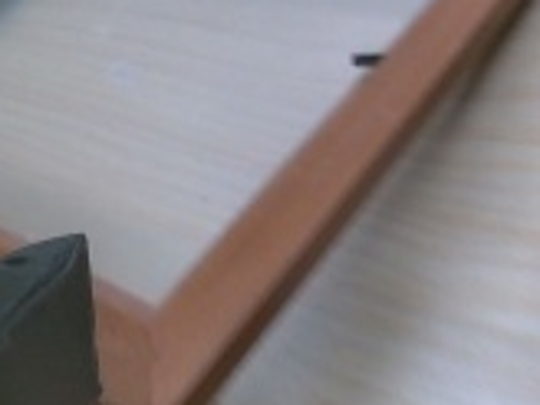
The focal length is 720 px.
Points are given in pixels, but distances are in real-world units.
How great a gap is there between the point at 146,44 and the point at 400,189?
0.441 feet

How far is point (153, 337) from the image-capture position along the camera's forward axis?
146 millimetres

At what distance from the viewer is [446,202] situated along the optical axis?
19.0 cm

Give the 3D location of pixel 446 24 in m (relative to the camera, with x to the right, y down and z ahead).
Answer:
(0.051, -0.051, 0.206)

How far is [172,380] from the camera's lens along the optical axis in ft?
0.43

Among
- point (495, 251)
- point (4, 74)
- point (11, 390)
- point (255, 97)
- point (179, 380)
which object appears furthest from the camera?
point (4, 74)

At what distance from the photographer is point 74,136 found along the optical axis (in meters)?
0.27

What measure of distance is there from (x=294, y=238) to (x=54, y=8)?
0.22m

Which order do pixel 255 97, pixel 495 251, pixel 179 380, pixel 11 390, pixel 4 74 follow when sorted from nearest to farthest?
pixel 11 390 < pixel 179 380 < pixel 495 251 < pixel 255 97 < pixel 4 74

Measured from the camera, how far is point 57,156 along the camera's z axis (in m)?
0.27

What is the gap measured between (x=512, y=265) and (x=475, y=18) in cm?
7.5

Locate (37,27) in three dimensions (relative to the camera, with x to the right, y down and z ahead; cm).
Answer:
(-10.3, -7.7, 32.5)

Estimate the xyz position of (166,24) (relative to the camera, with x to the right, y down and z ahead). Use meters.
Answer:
(-0.041, -0.070, 0.289)

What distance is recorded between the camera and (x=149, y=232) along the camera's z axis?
22.4 centimetres

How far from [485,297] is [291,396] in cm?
5.3

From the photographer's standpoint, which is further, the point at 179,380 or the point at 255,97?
the point at 255,97

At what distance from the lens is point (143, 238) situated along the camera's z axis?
8.76 inches

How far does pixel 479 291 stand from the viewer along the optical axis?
0.17 metres

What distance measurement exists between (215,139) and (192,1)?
81 mm

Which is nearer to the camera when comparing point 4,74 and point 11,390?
point 11,390

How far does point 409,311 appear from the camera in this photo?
175mm

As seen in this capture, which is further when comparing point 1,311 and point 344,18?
point 344,18

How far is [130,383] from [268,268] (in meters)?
0.04
